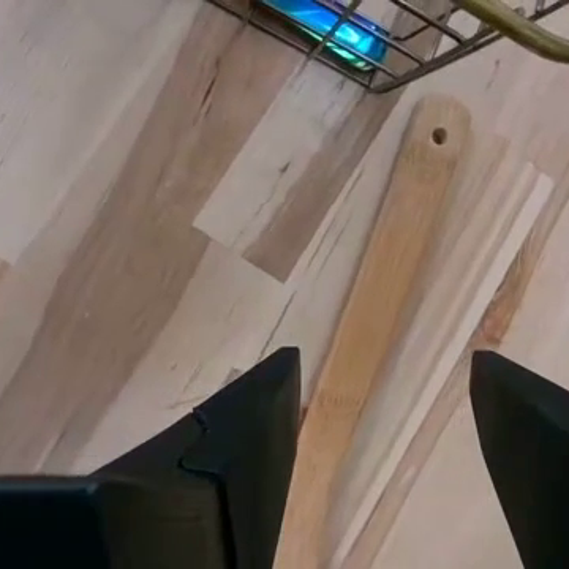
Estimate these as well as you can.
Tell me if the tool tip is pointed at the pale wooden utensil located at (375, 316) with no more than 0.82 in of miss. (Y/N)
N.

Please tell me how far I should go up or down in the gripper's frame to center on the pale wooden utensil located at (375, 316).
Down 1.3 in.

